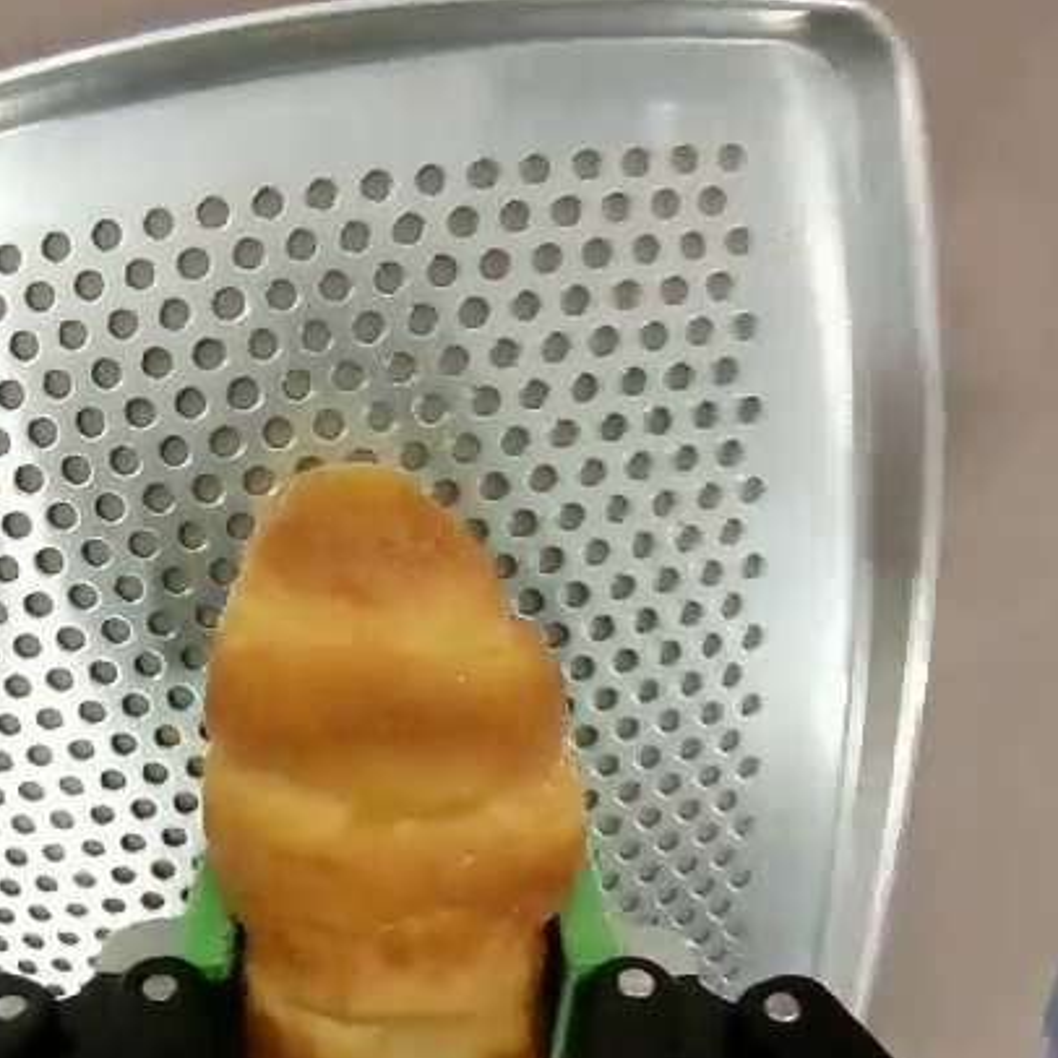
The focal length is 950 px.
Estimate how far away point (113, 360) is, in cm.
14.0
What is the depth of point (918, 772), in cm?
17.8
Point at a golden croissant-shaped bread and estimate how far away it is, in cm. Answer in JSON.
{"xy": [397, 814], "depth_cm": 10.4}
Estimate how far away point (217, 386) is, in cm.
14.1
